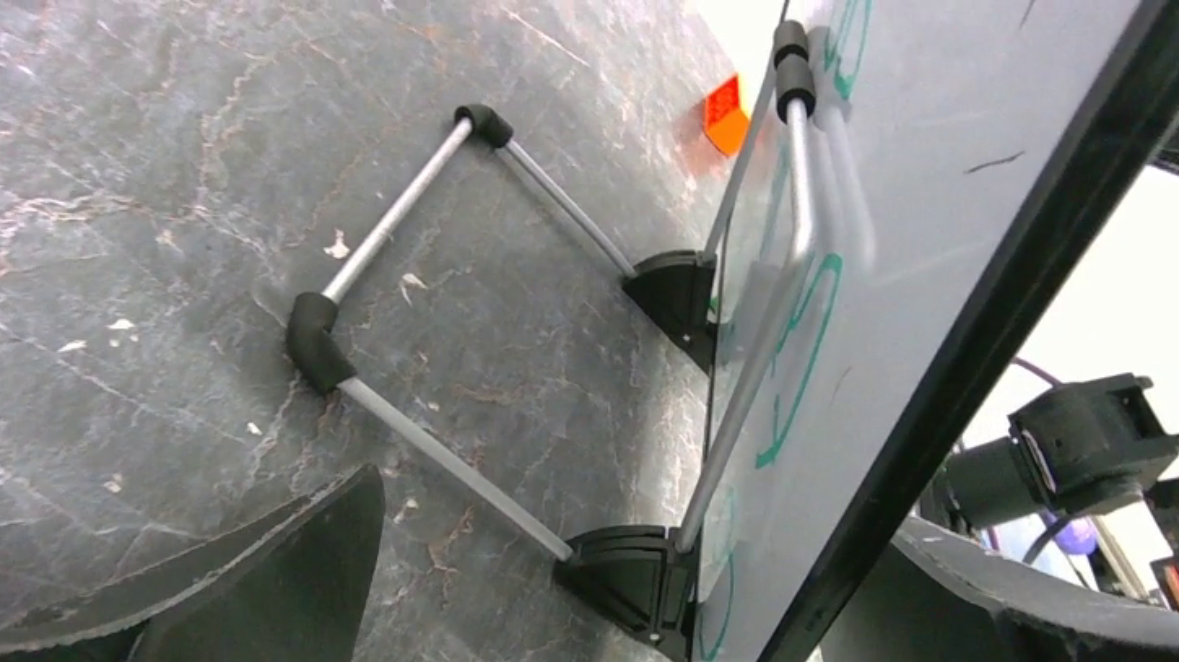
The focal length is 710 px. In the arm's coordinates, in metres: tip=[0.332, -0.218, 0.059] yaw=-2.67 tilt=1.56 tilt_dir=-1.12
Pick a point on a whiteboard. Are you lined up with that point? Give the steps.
Whiteboard: at (957, 80)
Going straight down, the gripper lands at: (587, 480)
Error right in the picture ≈ -0.028 m (measured parallel to the ground, though from here the point appears right of the landing spot)
Error up in the picture ≈ 0.003 m
Picture right, in the arm's axes = (cos(yaw), sin(yaw)) = (cos(-2.67), sin(-2.67)) = (-0.891, -0.454)
Picture up, in the arm's axes = (-sin(yaw), cos(yaw)) = (0.454, -0.891)
Move = error right × picture right + error up × picture up = -0.028 × (-0.891, -0.454) + 0.003 × (0.454, -0.891) = (0.026, 0.010) m
New position = tip + move = (0.332, -0.218) + (0.026, 0.010) = (0.358, -0.208) m
Length of the move = √(0.026² + 0.010²) = 0.028 m
Lined up (within 0.02 m)? 0.028 ≥ 0.02, so no
